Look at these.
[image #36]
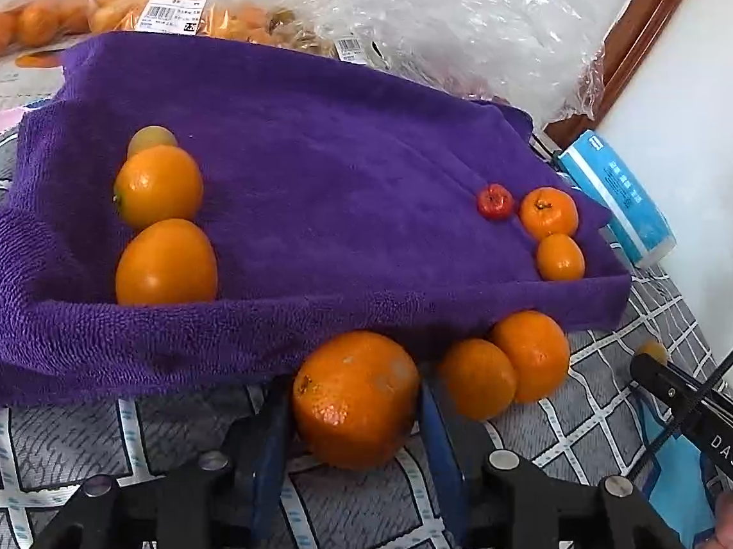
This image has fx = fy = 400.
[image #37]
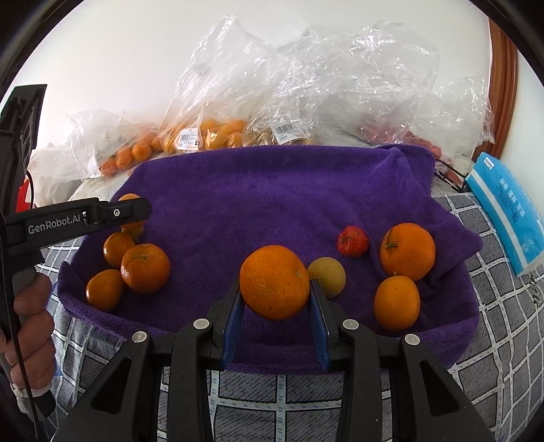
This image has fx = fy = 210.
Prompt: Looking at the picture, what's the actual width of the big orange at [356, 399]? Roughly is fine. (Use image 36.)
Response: 3 centimetres

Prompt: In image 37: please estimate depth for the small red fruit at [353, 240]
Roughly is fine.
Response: 14 centimetres

